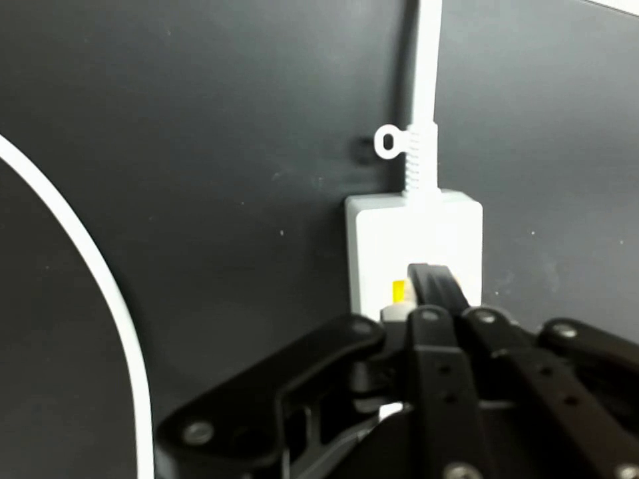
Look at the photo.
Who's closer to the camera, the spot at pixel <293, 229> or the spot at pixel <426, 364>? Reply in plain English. Of the spot at pixel <293, 229> and the spot at pixel <426, 364>, the lower depth value goes to the spot at pixel <426, 364>.
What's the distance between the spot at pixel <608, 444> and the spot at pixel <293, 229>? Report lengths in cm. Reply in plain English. Straight-line distance, the spot at pixel <608, 444> to the spot at pixel <293, 229>: 16.7 centimeters.
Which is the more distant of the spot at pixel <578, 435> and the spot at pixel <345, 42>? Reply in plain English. Of the spot at pixel <578, 435> and the spot at pixel <345, 42>, the more remote from the camera is the spot at pixel <345, 42>.
